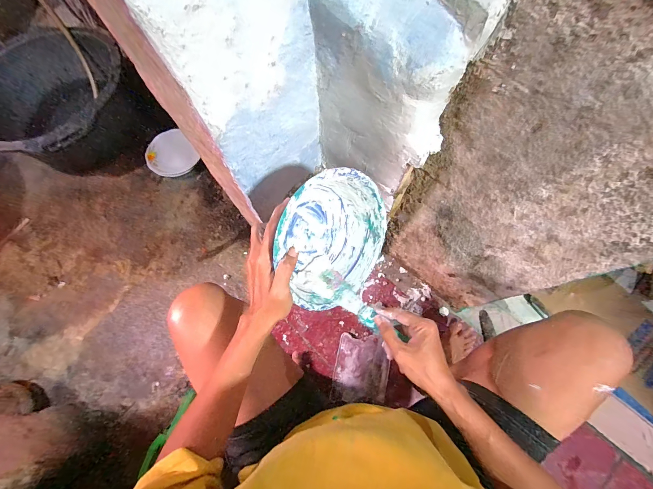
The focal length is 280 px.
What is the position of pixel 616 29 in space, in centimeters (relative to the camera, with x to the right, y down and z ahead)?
(21.2, -15.8, 20.6)

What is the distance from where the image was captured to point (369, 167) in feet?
1.560

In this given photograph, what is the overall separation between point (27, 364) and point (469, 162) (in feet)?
3.825

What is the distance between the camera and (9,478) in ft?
1.634

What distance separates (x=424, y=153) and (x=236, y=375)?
0.376 meters

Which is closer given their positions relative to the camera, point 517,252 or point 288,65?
point 288,65

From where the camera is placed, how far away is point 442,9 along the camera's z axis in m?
0.267

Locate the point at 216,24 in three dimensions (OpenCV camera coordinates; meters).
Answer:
(-0.097, -0.194, 0.246)

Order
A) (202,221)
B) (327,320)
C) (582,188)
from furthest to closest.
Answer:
(202,221) > (327,320) > (582,188)

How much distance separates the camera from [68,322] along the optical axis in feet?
2.668

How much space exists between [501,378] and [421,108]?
1.369 feet

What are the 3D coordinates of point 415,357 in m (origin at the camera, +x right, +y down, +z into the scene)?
(0.113, 0.143, 0.354)

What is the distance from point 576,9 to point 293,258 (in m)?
0.322

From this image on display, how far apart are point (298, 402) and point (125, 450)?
0.472 meters

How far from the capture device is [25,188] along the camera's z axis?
937mm

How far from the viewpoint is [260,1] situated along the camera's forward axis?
265 millimetres

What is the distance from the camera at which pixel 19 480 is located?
514 mm

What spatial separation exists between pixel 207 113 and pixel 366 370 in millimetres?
704

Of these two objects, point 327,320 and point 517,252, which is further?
point 327,320

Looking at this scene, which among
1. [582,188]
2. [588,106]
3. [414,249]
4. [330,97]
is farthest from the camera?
[414,249]

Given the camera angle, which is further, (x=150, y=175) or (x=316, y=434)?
(x=150, y=175)

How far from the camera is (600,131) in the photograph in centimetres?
25.5

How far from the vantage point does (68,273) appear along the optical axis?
2.955ft
